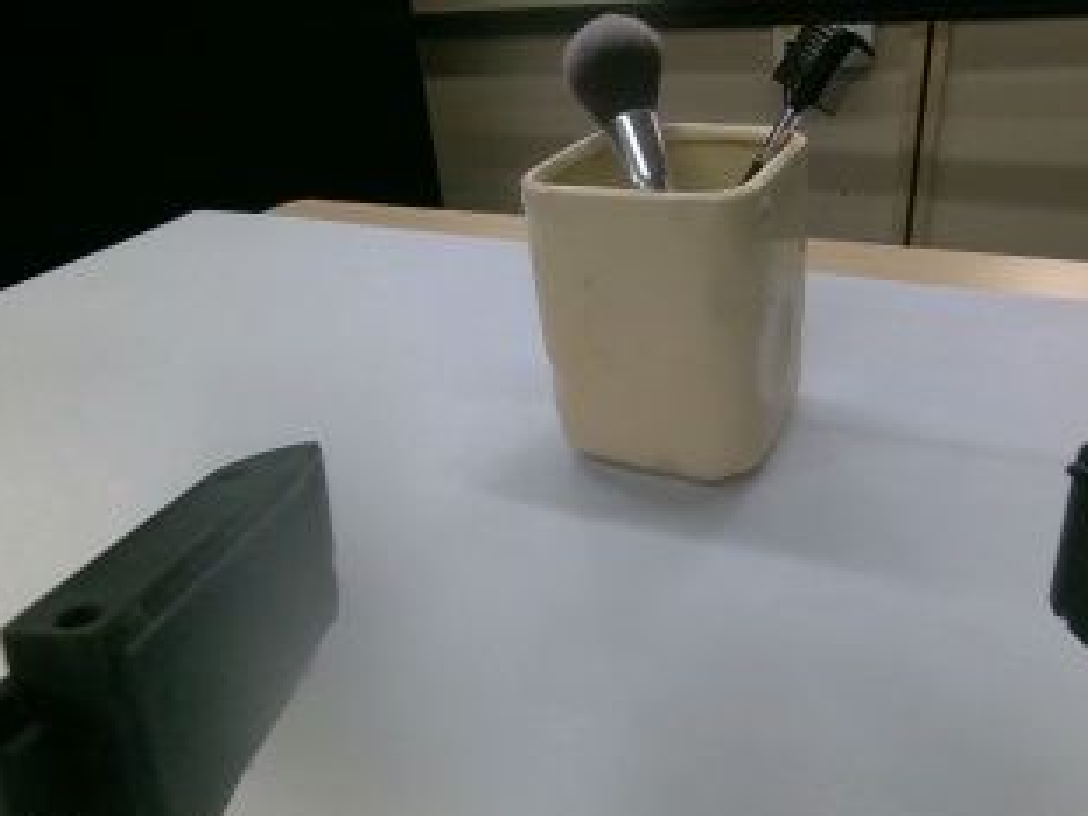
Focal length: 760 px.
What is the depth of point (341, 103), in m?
1.217
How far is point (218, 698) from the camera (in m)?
0.067
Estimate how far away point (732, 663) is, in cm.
21.2
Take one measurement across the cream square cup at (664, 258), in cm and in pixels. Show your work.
Real size ≈ 13.0 cm
Edges: (664, 127), (664, 471)
Apparent size = 471 - 127 = 344 px
